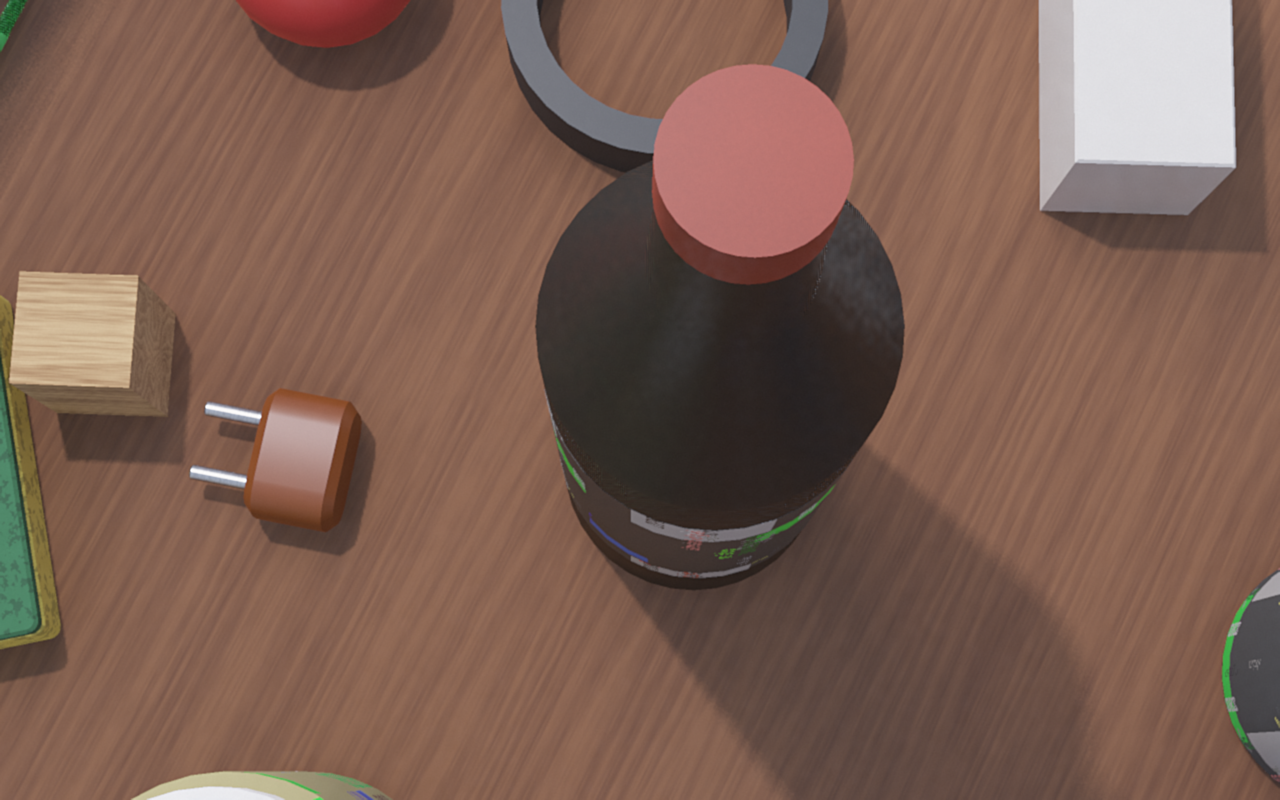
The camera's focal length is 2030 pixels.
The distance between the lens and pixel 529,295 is 608 mm.
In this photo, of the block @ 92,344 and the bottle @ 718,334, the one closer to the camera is the bottle.
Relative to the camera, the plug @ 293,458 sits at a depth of 573 mm.
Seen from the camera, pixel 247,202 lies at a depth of 613 mm.
